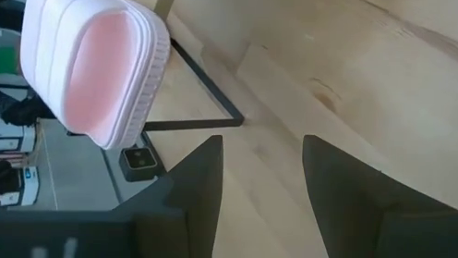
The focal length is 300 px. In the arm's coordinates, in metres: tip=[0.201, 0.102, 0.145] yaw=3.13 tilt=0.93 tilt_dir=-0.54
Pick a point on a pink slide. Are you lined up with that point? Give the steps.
Pink slide: pixel (94, 55)
Going straight down, the gripper lands at: (420, 127)
Error right in the image ~ -0.113 m
Error up in the image ~ 0.045 m
Image right, in the arm's axes = (cos(yaw), sin(yaw)) = (cos(3.13), sin(3.13)) = (-1.000, 0.012)
Image up, in the arm's axes = (-sin(yaw), cos(yaw)) = (-0.012, -1.000)
Move = error right * image right + error up * image up = -0.113 * (-1.000, 0.012) + 0.045 * (-0.012, -1.000) = (0.112, -0.046) m
Goal = tip + move = (0.201, 0.102) + (0.112, -0.046) = (0.313, 0.056) m
Length of the move = sqrt(0.112**2 + (-0.046)**2) = 0.121 m
Lined up (within 0.02 m)? 0.121 >= 0.02, so no
